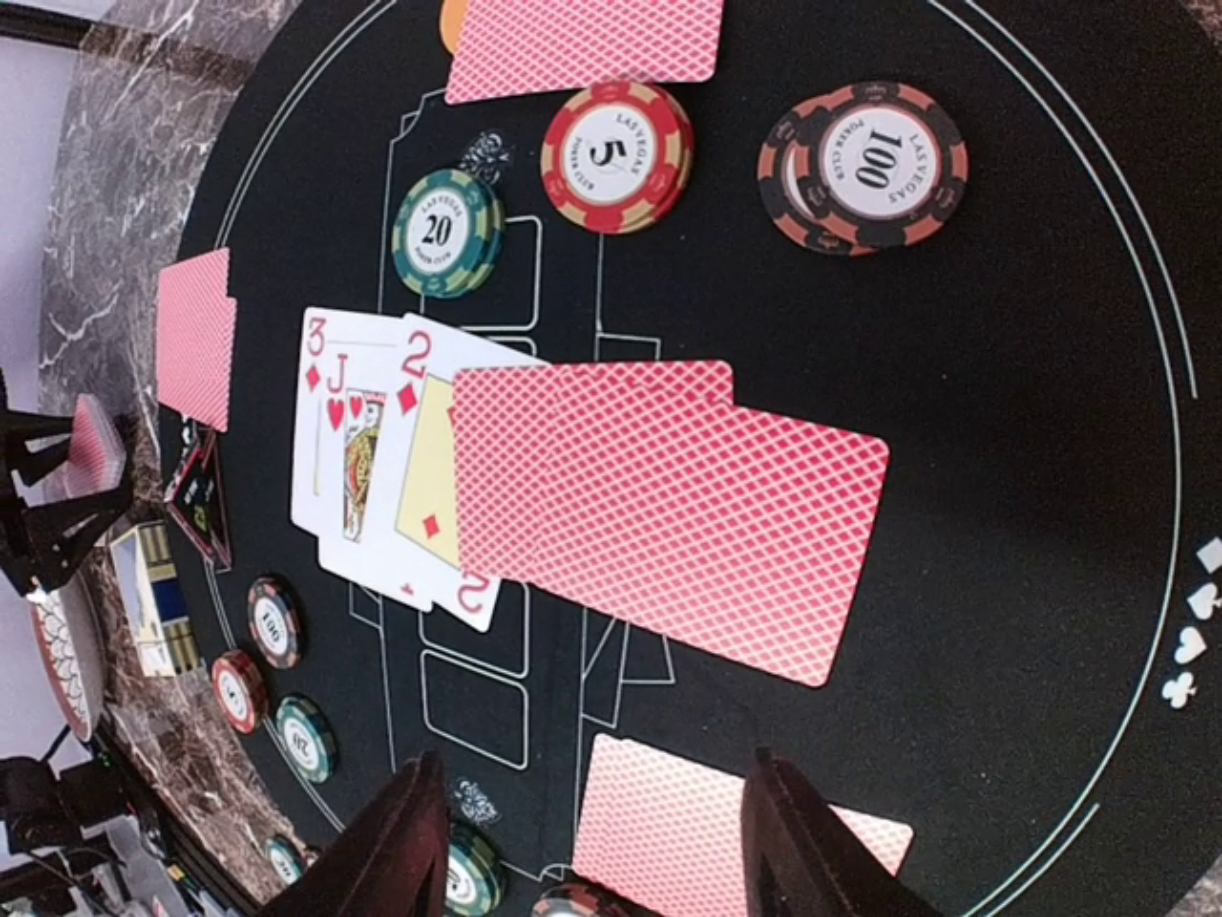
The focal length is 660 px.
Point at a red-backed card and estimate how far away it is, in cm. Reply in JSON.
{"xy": [711, 526], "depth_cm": 16.1}
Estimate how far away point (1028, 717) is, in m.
0.123
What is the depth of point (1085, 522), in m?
0.115
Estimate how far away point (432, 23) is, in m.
0.191
